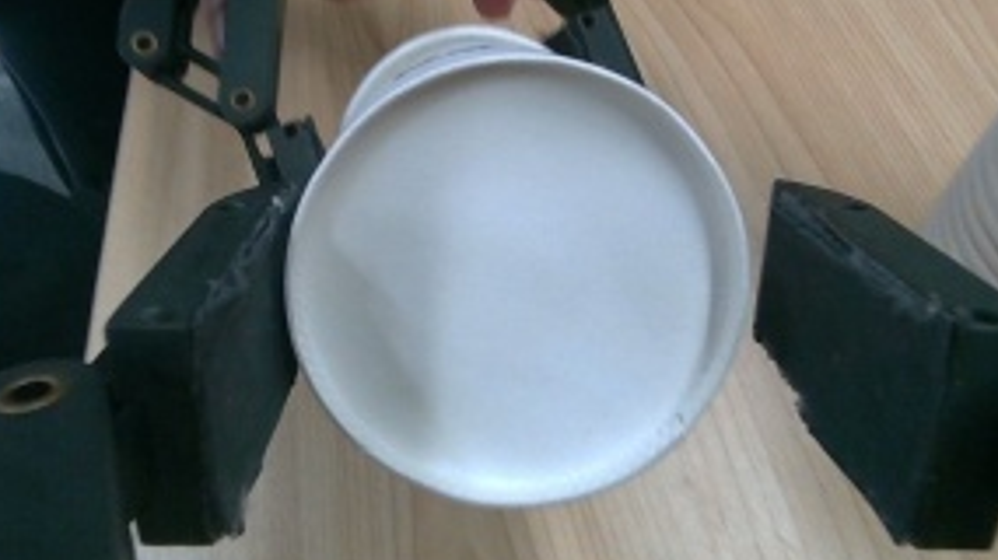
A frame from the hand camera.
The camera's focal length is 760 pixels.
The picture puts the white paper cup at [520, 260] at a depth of 87 mm.
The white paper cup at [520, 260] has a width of 51 mm.
